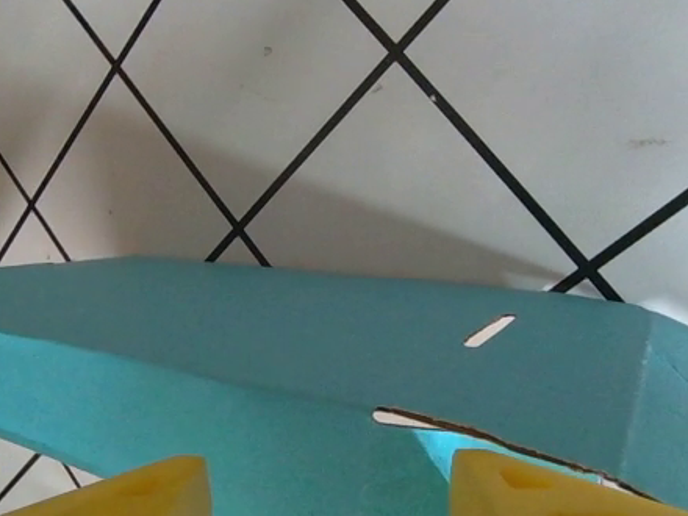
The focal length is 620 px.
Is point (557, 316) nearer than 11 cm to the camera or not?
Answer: no
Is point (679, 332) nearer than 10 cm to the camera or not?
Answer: no
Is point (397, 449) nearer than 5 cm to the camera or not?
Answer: no
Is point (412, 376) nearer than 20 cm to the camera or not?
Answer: yes
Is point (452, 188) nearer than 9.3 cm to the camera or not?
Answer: no
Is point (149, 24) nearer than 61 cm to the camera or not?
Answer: yes
